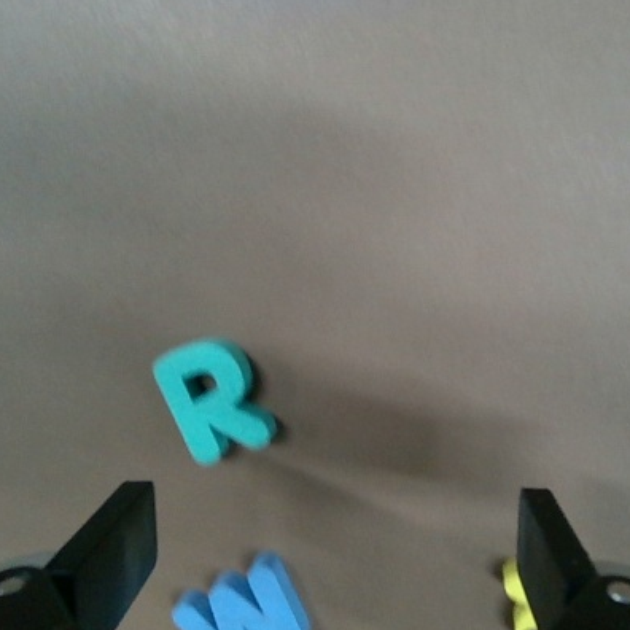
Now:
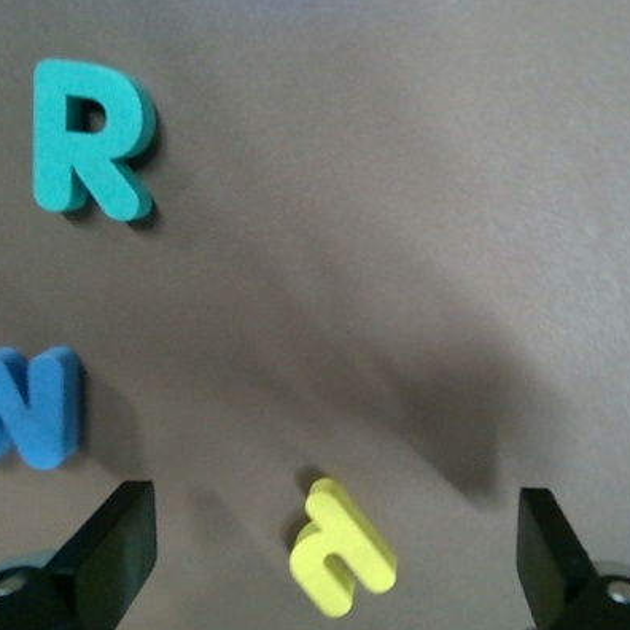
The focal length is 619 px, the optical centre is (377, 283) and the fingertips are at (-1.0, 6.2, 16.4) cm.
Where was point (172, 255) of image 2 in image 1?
[306, 448]
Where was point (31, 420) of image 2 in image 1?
[268, 622]
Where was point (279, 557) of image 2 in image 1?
out of view
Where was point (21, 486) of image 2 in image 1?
out of view
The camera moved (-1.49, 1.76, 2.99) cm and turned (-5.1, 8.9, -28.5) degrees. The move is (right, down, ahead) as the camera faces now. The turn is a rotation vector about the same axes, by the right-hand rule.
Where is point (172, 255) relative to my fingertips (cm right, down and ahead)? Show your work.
In image 1: (306, 448)
Lens distortion: small
Without the rotation = (306, 448) rotated by (5.1, -8.9, 28.5) degrees = (153, 319)
Parallax in y = 319 - 255 = 64 px
Pixels from centre = 319 - 283 = 36 px
Depth = (focal length * move down - pixels from centre * move ahead) / parallax = (619 * 1.76 - 36 * 2.99) / 64 = (1089.44 - 107.64) / 64 = 981.8 / 64 = 15.3 cm
Right of the camera = (x - centre x) * depth / focal length = (172 - 377) * 15.3 / 619 = -5.1 cm
Down from the camera = (y - centre y) * depth / focal length = (255 - 283) * 15.3 / 619 = -0.7 cm
Offset = (right, down, depth) - fingertips = (-5.1, -0.7, 15.3) - (-1.0, 6.2, 16.4) = (-4.1, -6.9, -1.1) cm
Between the fingers? no
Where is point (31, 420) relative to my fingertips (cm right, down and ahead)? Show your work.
In image 1: (268, 622)
Lens distortion: small
Without the rotation = (268, 622) rotated by (5.1, -8.9, 28.5) degrees = (34, 456)
Parallax in y = 456 - 420 = 36 px
Pixels from centre = 456 - 283 = 173 px
Depth = (focal length * move down - pixels from centre * move ahead) / parallax = (619 * 1.76 - 173 * 2.99) / 36 = (1089.44 - 517.27) / 36 = 572.17 / 36 = 15.9 cm
Right of the camera = (x - centre x) * depth / focal length = (31 - 377) * 15.9 / 619 = -8.9 cm
Down from the camera = (y - centre y) * depth / focal length = (420 - 283) * 15.9 / 619 = 3.5 cm
Offset = (right, down, depth) - fingertips = (-8.9, 3.5, 15.9) - (-1.0, 6.2, 16.4) = (-7.9, -2.7, -0.5) cm
Between the fingers? no
